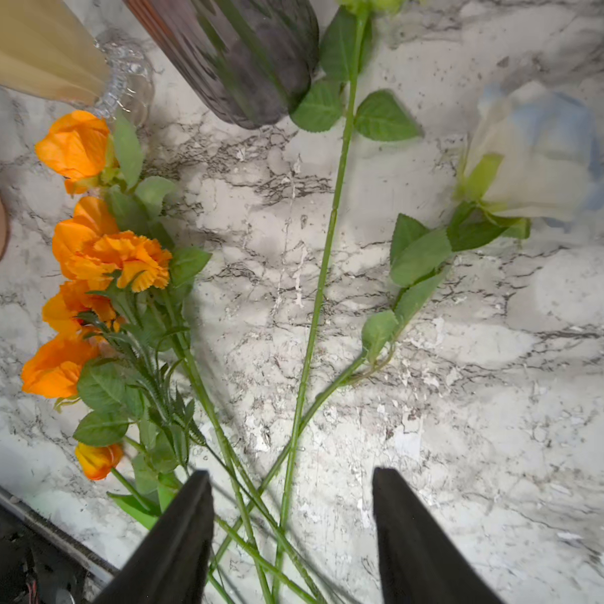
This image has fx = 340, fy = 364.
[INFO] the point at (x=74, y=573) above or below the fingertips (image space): below
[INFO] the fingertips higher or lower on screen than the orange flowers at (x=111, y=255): lower
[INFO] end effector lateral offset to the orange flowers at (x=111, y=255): 0.13 m to the left
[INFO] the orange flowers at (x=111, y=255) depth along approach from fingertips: 0.17 m
